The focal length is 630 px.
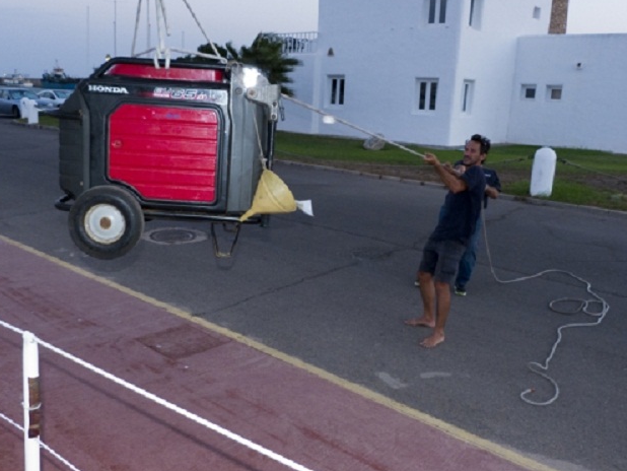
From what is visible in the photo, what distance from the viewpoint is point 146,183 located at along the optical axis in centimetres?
521

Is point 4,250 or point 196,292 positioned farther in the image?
point 4,250

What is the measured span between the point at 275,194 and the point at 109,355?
204 centimetres

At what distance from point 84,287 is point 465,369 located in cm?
441

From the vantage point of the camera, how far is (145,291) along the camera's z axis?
7323mm

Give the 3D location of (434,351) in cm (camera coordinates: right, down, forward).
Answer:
(115, 111, 607)

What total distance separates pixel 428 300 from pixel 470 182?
134 cm

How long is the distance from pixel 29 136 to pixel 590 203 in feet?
66.8

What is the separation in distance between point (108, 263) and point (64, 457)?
15.7ft

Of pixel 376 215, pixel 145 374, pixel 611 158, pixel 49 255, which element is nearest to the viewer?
pixel 145 374

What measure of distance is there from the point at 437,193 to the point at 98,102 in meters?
11.5

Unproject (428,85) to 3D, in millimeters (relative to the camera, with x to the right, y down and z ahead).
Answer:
(4637, -6052, 25517)

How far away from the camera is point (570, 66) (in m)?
25.8

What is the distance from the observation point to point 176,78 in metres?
5.12

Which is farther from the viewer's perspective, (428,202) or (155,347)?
(428,202)

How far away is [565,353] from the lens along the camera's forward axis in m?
6.25

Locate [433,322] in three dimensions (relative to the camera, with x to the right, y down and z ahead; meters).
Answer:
(1.26, 0.91, 6.69)

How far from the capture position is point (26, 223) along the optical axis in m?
10.5

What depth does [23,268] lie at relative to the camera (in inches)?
313

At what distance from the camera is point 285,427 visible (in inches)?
175

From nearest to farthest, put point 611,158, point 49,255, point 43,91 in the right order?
point 49,255 → point 611,158 → point 43,91

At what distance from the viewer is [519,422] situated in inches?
190

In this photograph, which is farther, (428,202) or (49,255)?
(428,202)
